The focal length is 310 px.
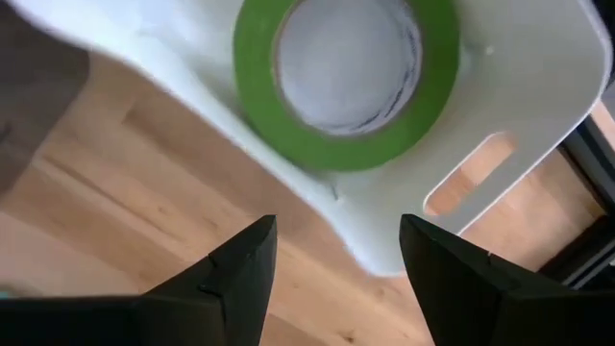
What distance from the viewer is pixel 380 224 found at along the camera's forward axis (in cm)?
17.0

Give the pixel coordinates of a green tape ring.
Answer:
(335, 114)

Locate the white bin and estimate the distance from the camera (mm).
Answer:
(538, 86), 151 mm

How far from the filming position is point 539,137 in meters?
0.148

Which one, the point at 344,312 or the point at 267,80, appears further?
the point at 344,312

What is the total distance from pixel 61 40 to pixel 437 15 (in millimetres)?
199

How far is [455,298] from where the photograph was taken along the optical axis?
7.3 centimetres

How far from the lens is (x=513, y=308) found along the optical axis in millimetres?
55

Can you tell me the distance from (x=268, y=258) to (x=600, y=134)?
266mm

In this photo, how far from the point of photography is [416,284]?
93mm

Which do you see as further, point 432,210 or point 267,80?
point 432,210

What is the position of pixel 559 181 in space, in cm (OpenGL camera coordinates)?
(19.8, -0.6, -24.8)

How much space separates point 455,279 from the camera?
0.239 ft

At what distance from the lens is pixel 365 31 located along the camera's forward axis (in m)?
0.176

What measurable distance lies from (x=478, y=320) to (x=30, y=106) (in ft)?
0.757

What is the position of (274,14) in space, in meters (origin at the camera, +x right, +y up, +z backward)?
(-0.019, 0.076, -0.148)

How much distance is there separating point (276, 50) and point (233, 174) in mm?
86

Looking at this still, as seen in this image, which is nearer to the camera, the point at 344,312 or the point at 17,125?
the point at 17,125

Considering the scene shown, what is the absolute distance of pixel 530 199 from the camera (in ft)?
0.819
